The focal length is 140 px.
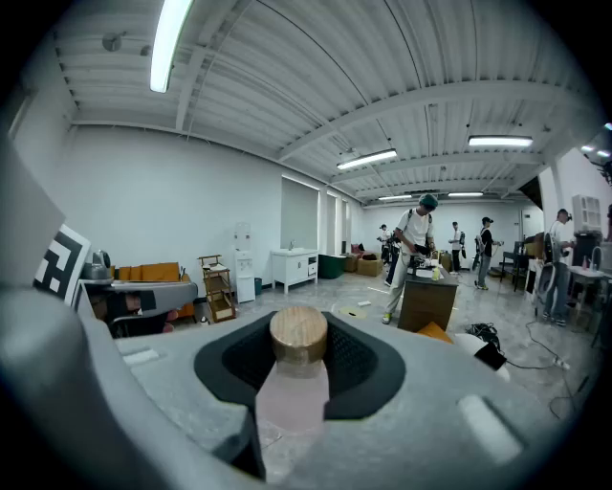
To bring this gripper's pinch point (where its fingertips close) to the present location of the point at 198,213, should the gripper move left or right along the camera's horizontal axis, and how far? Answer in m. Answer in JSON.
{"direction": "left", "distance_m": 1.619}

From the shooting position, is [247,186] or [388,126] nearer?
[388,126]

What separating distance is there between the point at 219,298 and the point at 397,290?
266.3cm

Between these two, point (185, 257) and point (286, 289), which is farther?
point (286, 289)

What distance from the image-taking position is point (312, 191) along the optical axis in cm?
395.3

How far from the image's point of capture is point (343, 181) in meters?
3.71

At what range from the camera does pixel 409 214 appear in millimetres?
1644

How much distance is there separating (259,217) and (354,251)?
376.1 cm

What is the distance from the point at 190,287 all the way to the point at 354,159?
2.95m

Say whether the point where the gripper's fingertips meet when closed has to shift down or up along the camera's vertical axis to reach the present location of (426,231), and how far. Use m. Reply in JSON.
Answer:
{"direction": "up", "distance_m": 0.193}

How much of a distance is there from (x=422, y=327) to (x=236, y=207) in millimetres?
3010

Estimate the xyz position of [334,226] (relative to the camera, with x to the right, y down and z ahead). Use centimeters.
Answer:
(105.6, -51.7, 480.7)

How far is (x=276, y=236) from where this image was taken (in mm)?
3018

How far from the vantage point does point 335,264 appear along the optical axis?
353.9 cm

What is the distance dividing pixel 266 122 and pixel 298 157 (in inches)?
48.24

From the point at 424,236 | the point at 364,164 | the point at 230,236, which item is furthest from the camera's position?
the point at 364,164

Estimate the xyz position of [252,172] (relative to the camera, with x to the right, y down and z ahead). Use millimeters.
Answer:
(-969, -1333, 2562)

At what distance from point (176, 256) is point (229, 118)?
2.21m

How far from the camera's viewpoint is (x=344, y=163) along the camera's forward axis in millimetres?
2533

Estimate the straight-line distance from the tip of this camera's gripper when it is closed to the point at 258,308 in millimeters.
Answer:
2228

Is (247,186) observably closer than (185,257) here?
No

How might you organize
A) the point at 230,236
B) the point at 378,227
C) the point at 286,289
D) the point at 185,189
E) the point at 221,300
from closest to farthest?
1. the point at 185,189
2. the point at 221,300
3. the point at 230,236
4. the point at 286,289
5. the point at 378,227

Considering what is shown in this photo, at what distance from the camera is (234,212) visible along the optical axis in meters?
2.37

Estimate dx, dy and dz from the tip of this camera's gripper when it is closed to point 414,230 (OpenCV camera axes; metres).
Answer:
(1.454, -0.201, 1.494)

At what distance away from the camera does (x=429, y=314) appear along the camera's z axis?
949 millimetres

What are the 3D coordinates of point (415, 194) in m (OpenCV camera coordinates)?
(3.825, -1.593, 4.059)

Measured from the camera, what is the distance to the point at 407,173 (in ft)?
10.49
